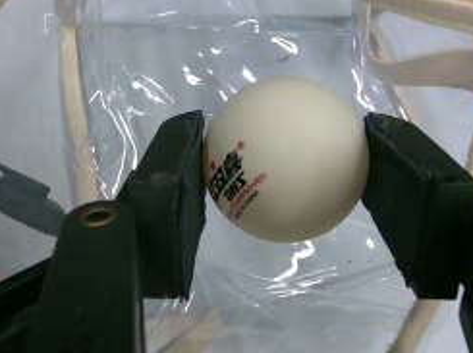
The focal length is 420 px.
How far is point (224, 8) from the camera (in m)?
0.33
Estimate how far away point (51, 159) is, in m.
0.25
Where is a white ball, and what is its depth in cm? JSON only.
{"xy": [286, 157], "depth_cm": 8.2}
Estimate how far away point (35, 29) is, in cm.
27.9
